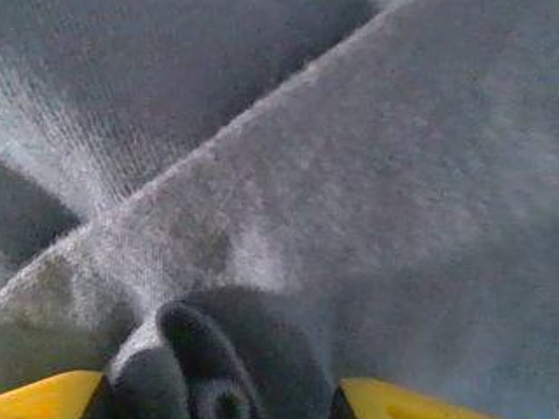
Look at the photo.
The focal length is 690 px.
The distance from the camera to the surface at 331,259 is 97mm.
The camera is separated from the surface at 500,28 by 95mm.
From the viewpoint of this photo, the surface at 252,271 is 95mm away.
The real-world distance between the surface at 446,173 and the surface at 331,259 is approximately 20mm.
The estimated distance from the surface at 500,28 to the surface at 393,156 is 23mm.
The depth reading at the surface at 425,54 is 93mm.
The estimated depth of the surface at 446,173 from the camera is 96mm.
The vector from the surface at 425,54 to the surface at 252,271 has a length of 37mm.
